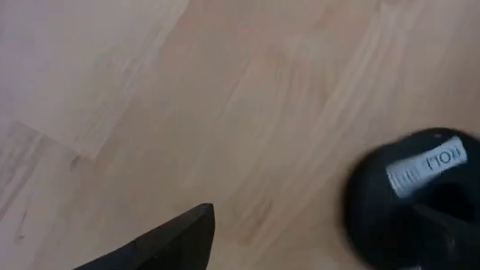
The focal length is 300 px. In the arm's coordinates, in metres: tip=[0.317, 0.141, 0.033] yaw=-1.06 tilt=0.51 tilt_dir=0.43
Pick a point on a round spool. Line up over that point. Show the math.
Round spool: at (441, 177)
Going straight down, the gripper lands at: (301, 216)
Gap right in the picture ≈ 0.059 m
Gap up in the picture ≈ 0.016 m
Picture right, in the arm's axes = (cos(yaw), sin(yaw)) = (cos(-1.06), sin(-1.06)) = (0.489, -0.872)
Picture up, in the arm's axes = (-sin(yaw), cos(yaw)) = (0.872, 0.489)
Move = gap right × picture right + gap up × picture up = 0.059 × (0.489, -0.872) + 0.016 × (0.872, 0.489) = (0.043, -0.044) m
Target = tip + move = (0.317, 0.141) + (0.043, -0.044) = (0.360, 0.097) m
Distance to move = √(0.043² + (-0.044)²) = 0.062 m
Already lined up (within 0.02 m)? 0.062 ≥ 0.02, so no
